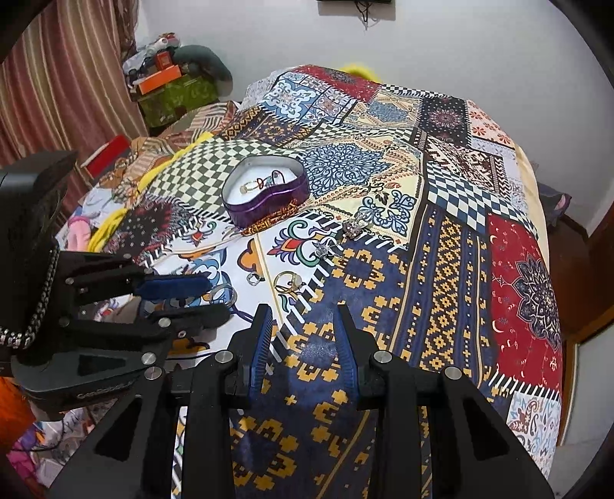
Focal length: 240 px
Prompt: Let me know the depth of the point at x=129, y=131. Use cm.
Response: 127.1

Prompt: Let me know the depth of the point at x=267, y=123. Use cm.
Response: 47.0

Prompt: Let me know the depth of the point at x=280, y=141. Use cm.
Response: 41.7

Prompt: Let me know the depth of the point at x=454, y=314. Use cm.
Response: 15.0

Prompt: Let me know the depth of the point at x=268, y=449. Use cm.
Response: 8.6

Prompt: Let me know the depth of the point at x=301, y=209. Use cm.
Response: 25.4

